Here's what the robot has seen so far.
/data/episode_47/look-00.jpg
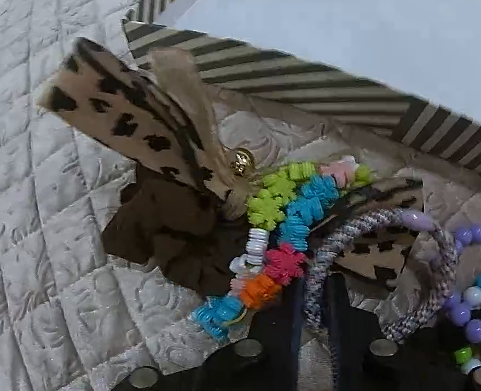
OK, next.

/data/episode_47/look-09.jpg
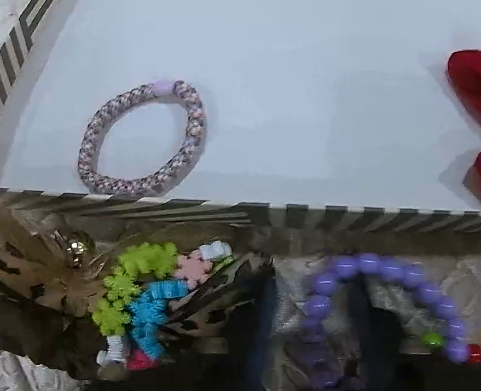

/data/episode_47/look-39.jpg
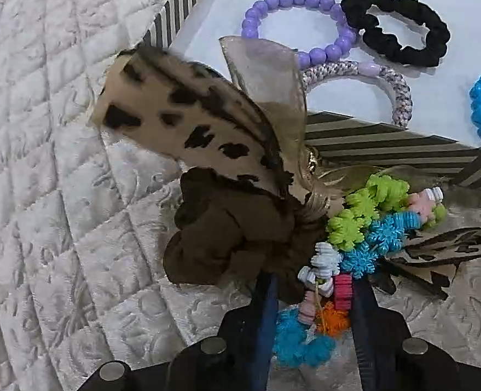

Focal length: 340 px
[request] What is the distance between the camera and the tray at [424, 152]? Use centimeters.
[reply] 11 centimetres
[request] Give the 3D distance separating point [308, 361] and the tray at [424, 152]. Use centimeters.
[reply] 9 centimetres
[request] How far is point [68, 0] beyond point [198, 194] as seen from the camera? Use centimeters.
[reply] 12 centimetres
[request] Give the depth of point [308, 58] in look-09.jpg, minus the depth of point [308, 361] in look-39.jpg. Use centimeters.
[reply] 4 centimetres
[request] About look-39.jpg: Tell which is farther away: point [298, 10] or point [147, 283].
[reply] Point [298, 10]
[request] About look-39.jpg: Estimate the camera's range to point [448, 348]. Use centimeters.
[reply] 11 centimetres
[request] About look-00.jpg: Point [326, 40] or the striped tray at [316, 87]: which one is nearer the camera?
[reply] The striped tray at [316, 87]
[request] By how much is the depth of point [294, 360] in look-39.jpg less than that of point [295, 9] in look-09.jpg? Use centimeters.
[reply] 5 centimetres
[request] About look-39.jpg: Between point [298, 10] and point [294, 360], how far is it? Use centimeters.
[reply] 19 centimetres
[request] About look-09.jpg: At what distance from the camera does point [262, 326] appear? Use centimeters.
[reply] 9 centimetres
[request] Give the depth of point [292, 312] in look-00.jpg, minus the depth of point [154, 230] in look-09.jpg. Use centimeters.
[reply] -3 centimetres
